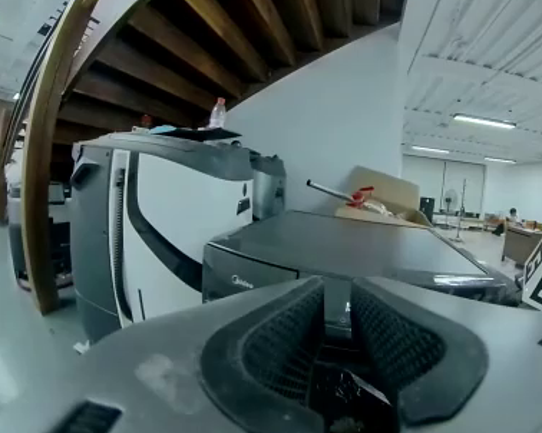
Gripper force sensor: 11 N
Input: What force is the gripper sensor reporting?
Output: 11 N
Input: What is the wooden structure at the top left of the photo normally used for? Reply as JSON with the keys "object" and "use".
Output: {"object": "staircase", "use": "walking up and down between floors"}
Input: What's the length of the vector from the surface at (349, 135) to the surface at (429, 46) in m? Just the number.
Output: 1.46
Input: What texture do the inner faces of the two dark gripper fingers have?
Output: A grid-like, bumpy texture
Input: Say whether the machine near (341, 245) sits closer to the lens than the surface at (337, 9) does.
Output: yep
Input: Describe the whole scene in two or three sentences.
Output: A gripper with two dark fingers points into a large indoor space with white walls and bright ceiling lights. A big white and grey machine stands beneath a wooden staircase on the left, next to a dark, glossy box-shaped appliance. An open cardboard box sits behind the appliance, and a work area with a fan and desks is visible in the background on the right.
